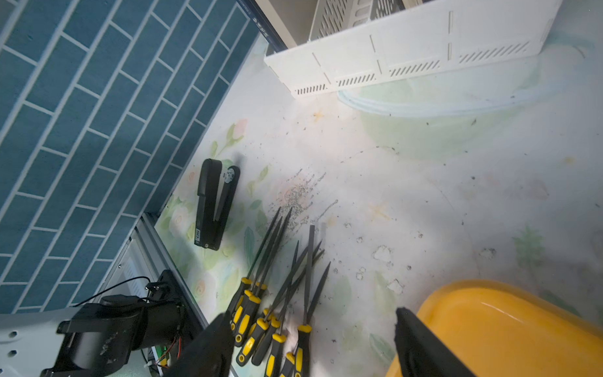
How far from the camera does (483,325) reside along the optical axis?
0.631ft

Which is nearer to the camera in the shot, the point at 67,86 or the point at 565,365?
the point at 565,365

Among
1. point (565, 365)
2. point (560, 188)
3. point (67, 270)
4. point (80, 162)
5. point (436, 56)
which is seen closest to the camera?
point (565, 365)

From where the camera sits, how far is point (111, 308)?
0.972 feet

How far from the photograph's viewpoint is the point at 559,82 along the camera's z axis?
0.719 feet

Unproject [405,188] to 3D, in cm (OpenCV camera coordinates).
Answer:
(12.9, 0.0, 26.7)

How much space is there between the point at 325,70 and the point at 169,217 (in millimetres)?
456

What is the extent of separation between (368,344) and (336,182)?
0.189 metres

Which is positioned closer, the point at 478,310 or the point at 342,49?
the point at 478,310

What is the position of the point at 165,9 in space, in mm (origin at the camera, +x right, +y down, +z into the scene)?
(-283, -345, 475)

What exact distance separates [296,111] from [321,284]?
27.6 cm

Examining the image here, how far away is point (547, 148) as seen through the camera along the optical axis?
0.687 feet

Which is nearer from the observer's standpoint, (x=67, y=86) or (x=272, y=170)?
(x=272, y=170)

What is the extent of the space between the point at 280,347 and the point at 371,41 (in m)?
0.374

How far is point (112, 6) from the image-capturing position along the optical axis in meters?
0.422

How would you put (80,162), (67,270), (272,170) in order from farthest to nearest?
(67,270), (80,162), (272,170)

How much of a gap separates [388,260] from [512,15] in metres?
0.257

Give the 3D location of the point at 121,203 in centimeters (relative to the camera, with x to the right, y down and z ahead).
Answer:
(-43.6, 3.5, 54.8)

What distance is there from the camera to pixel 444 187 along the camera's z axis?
0.246 m

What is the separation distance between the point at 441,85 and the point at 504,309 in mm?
242

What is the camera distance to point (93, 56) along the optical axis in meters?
0.430

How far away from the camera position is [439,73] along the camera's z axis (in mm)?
285

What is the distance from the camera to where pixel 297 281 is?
0.993ft
